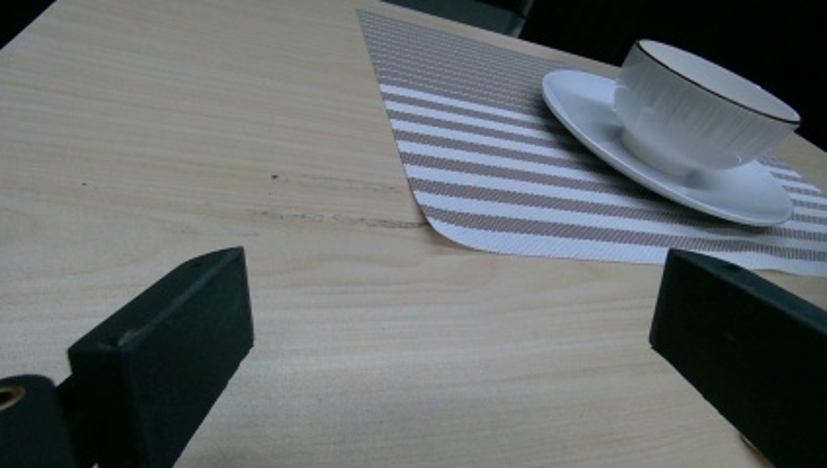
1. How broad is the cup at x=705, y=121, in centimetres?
10.0 cm
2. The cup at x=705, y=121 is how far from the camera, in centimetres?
25.5 cm
